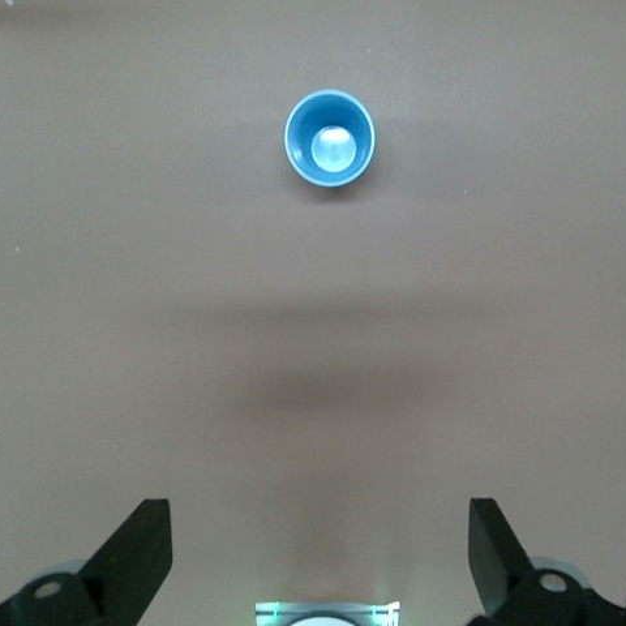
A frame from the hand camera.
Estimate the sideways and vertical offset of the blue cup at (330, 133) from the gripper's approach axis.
Shift 14 mm left and 222 mm up.
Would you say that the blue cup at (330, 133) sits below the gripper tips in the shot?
No.
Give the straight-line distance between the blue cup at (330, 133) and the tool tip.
The blue cup at (330, 133) is 442 mm away.
